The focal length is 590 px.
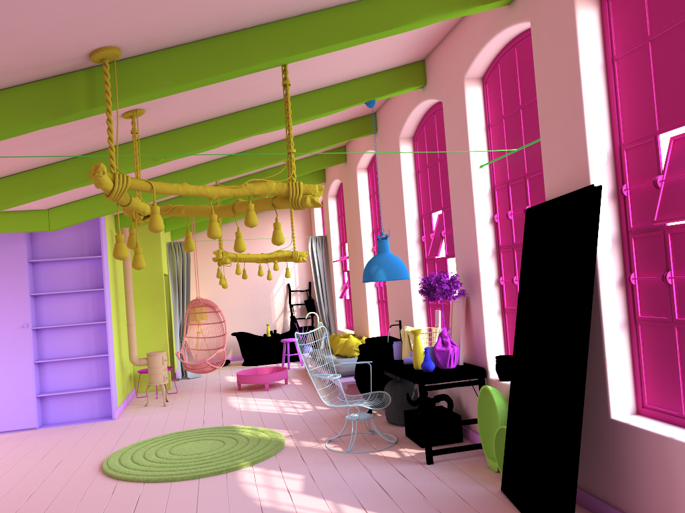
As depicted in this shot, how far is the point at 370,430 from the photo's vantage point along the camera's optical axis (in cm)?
653

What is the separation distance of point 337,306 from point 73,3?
381 inches

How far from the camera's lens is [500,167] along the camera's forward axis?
5545 millimetres

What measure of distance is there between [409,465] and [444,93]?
3713 millimetres

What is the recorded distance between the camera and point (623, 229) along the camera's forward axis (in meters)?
3.94

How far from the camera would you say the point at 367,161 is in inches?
385

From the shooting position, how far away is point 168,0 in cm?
342

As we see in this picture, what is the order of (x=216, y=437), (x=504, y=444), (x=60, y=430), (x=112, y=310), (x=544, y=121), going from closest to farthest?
(x=544, y=121) → (x=504, y=444) → (x=216, y=437) → (x=60, y=430) → (x=112, y=310)

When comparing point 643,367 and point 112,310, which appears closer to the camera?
point 643,367

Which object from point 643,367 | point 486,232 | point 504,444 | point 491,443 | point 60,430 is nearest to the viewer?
point 643,367

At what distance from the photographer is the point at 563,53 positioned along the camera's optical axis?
13.5ft

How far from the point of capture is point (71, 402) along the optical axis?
8522 mm

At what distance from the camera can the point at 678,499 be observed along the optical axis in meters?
3.35

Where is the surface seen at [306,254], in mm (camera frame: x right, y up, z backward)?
(-610, 154, -9918)

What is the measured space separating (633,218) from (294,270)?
11.1 m

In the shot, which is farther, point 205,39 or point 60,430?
point 60,430

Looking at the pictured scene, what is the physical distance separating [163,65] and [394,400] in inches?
176

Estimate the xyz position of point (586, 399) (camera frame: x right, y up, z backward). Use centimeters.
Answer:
(170, -95, -413)

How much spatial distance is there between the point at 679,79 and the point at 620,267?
121 centimetres

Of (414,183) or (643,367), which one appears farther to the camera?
(414,183)

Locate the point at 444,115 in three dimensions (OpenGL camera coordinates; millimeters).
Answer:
(1065, 1548, -6190)

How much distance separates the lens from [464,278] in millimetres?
5982

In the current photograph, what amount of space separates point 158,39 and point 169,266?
342 inches
